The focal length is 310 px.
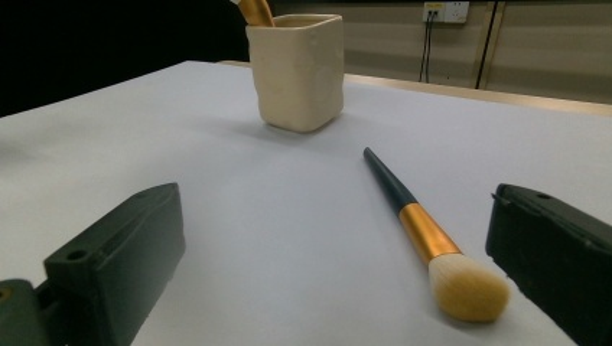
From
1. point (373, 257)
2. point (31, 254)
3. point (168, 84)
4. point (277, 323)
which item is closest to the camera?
point (277, 323)

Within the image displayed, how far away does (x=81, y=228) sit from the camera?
0.239 m

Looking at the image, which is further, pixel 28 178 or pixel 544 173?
pixel 28 178

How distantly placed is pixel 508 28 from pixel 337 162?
1.306 meters

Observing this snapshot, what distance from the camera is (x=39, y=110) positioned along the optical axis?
0.486 meters

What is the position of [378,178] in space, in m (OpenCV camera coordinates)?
(0.060, 0.005, 0.255)

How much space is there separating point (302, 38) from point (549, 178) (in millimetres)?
236

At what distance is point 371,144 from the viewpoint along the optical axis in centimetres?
31.4

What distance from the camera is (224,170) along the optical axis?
11.54 inches

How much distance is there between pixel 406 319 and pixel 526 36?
1.427m

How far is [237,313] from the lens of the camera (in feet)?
0.555

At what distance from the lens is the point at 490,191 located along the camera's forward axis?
0.782 feet

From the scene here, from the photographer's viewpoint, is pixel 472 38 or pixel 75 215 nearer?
pixel 75 215

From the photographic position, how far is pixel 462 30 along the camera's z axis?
1.284 metres

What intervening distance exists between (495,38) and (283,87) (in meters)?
1.287

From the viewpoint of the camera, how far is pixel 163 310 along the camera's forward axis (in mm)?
174

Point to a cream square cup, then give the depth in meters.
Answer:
(296, 69), 0.299 meters

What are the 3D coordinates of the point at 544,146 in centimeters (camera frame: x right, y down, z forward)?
(21.9, -2.4, 28.5)
